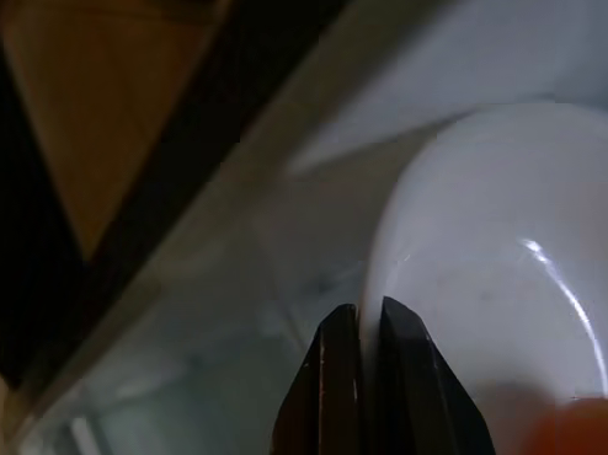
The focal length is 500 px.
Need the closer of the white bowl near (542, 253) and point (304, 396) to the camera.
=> Point (304, 396)
